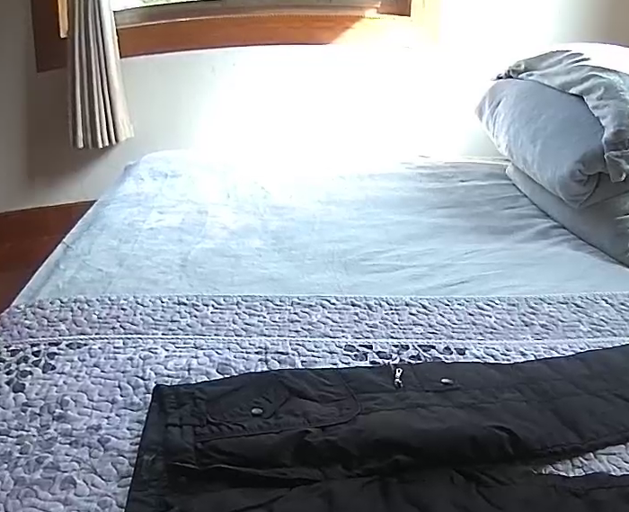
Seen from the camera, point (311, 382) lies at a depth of 0.72 m.
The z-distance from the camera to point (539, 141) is 1.30 m.
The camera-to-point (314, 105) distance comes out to 2.22 m.
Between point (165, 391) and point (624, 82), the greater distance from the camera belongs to point (624, 82).
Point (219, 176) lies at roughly 1.55 m from the camera.
